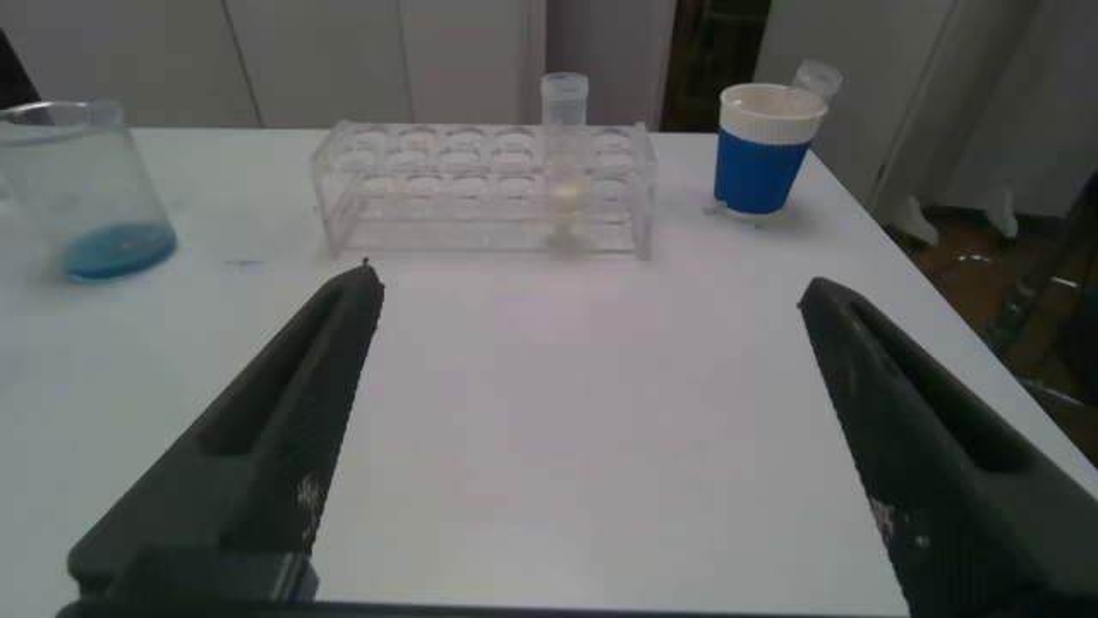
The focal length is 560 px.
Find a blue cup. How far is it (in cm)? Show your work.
Location: (772, 114)
Edge pixels: (765, 214), (775, 85)
Apparent span = √((775 − 765)² + (214 − 85)²) = 129 px
Physical span ≈ 10.2 cm
Distance = focal length × physical span ÷ apparent span = 560 × 10.2 ÷ 129 = 44.3 cm
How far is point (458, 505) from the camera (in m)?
0.259
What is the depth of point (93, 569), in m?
0.061
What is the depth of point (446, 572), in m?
0.235
